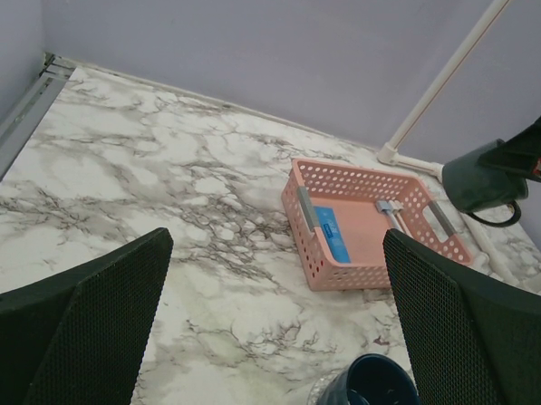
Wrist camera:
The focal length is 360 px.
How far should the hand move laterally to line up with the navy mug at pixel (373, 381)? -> About 10.0 cm to the right.
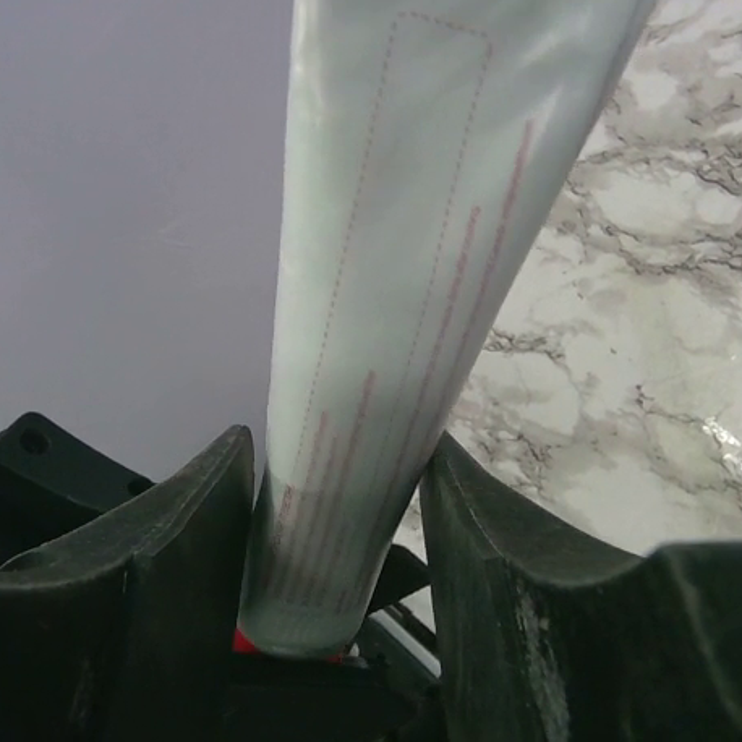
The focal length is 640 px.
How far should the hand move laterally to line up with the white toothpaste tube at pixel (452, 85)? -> About 1.7 cm to the right.
